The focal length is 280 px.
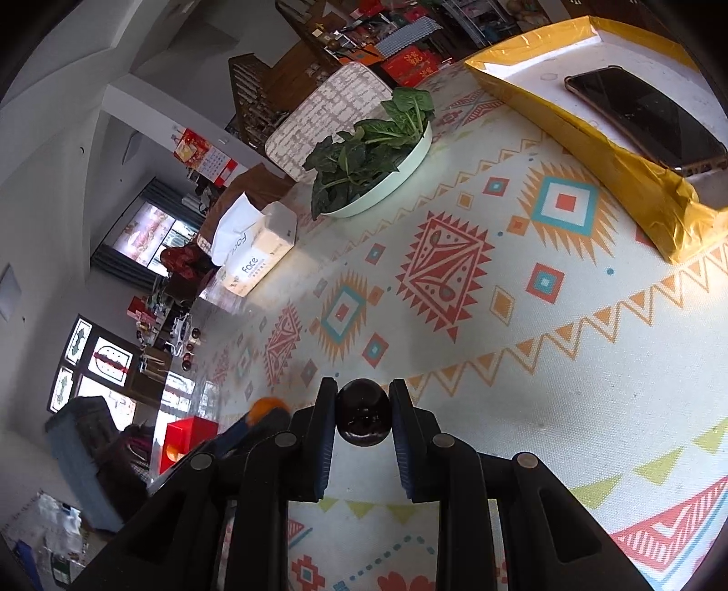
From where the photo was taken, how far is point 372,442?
0.104 metres

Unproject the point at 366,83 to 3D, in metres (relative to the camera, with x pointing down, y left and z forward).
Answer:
(-0.624, -0.018, 0.565)

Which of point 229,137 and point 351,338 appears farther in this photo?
point 229,137

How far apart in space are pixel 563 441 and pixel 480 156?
8.34 inches

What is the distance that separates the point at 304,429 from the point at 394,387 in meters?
0.043

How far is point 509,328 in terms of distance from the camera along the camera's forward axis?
0.123m

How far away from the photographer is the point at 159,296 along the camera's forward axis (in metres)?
3.167

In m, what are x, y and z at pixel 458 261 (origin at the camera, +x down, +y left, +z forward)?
(-0.032, -0.061, 0.163)

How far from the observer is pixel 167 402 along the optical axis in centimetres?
67.8

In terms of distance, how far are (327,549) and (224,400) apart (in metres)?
0.262

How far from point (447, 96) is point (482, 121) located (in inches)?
5.09

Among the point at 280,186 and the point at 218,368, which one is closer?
the point at 218,368

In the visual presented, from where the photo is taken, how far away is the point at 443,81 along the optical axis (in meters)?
0.319

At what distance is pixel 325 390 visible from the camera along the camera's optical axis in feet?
0.349

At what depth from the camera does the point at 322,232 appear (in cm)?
32.8

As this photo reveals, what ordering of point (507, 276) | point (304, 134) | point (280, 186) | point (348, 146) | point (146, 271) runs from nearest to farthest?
point (507, 276), point (348, 146), point (304, 134), point (280, 186), point (146, 271)

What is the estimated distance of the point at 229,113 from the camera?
11.490 feet
